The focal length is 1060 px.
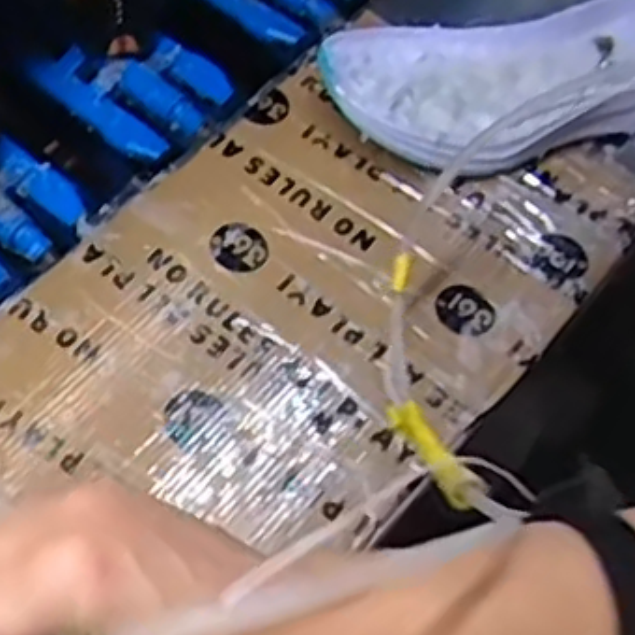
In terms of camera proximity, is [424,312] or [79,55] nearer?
[424,312]

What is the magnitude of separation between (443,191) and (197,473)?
9.53 inches

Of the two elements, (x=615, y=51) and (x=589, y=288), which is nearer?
(x=589, y=288)

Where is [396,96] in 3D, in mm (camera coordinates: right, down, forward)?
(48, -136, 655)

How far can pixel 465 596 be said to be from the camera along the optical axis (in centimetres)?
33.4

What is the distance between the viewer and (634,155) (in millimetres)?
704

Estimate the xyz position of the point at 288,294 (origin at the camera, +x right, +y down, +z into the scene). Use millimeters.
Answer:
(-17, -14, 613)

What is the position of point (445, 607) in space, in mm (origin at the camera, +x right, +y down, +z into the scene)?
(38, 87, 328)

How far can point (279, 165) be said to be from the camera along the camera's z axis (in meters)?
0.66

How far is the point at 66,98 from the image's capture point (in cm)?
72.5

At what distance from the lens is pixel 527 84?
27.18 inches

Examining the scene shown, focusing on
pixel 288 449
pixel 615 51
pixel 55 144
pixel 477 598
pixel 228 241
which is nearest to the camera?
pixel 477 598

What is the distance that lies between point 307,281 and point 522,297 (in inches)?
4.90

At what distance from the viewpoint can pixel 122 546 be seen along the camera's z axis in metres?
0.29

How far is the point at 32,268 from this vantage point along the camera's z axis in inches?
25.13

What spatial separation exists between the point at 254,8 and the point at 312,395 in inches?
13.53

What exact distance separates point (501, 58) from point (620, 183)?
0.11 metres

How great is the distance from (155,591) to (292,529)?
25.7 centimetres

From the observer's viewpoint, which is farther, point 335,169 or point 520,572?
point 335,169

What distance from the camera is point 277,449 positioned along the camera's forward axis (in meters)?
0.56

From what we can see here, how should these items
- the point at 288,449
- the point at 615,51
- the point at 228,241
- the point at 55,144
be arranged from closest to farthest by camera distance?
1. the point at 288,449
2. the point at 228,241
3. the point at 615,51
4. the point at 55,144

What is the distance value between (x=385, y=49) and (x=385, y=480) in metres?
0.29

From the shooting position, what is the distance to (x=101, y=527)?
0.29 m
